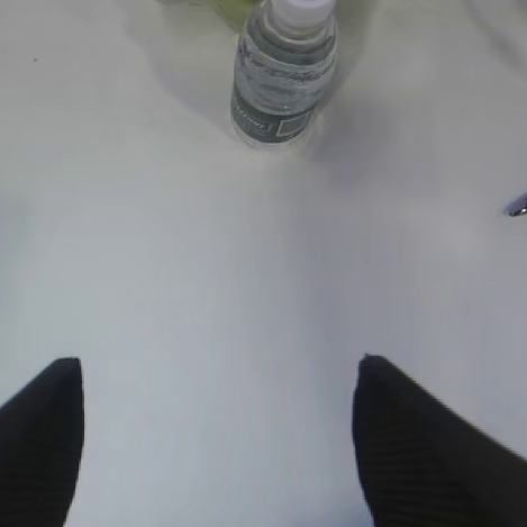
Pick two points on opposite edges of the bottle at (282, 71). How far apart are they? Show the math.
Physical span ≈ 5.9 cm
Endpoints: (234, 67), (333, 76)
Span in the image = √((333 − 234)² + (76 − 67)²) = 99 px
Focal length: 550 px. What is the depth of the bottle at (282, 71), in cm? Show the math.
Depth = focal length × physical span ÷ span in the image = 550 × 5.9 ÷ 99 = 32.8 cm
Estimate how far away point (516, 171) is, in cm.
42.5
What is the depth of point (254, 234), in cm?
42.1
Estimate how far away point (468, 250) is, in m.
0.42
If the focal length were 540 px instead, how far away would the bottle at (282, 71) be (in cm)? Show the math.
Depth = focal length × physical span ÷ span in the image = 540 × 5.9 ÷ 99 = 32.2 cm
